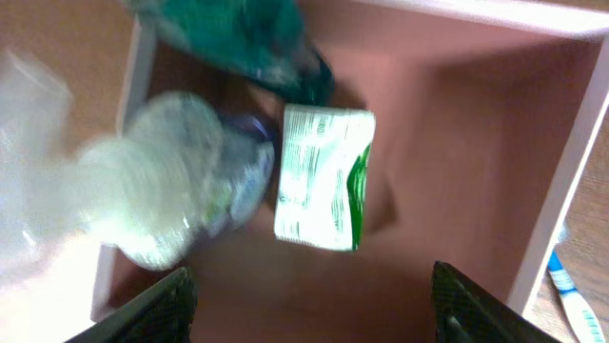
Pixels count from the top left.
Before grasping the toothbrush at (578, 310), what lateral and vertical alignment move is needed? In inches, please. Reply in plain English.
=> Go 6.4 inches to the right and 3.1 inches down.
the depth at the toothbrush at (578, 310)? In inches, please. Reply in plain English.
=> 7.1 inches, roughly.
